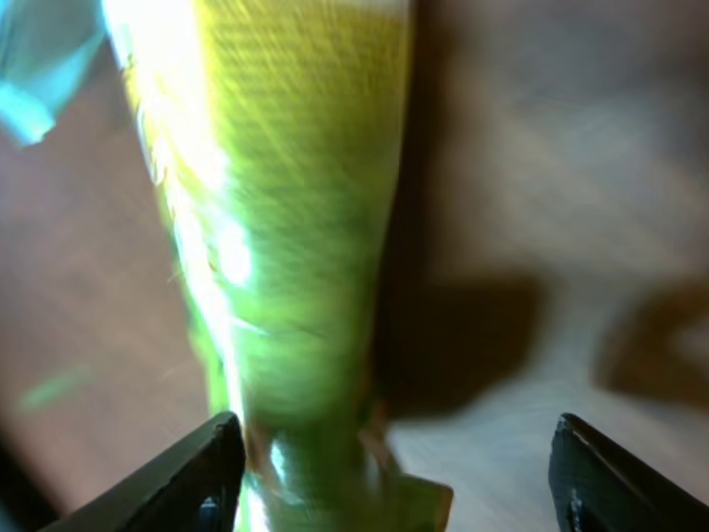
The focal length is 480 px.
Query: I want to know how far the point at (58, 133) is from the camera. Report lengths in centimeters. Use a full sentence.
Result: The point at (58, 133) has a depth from the camera of 19.5 cm.
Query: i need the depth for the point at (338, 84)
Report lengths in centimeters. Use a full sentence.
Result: The camera sees the point at (338, 84) at a depth of 7.4 cm.
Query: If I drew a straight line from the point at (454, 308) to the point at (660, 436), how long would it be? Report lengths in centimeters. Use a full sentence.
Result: distance from the point at (454, 308) to the point at (660, 436) is roughly 5.3 cm
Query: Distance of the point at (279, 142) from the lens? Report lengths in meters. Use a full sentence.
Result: Looking through the camera, the point at (279, 142) is about 0.075 m away.
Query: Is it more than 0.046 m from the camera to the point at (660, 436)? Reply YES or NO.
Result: YES.
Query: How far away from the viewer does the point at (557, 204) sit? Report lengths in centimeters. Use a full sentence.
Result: The estimated depth of the point at (557, 204) from the camera is 9.6 cm.
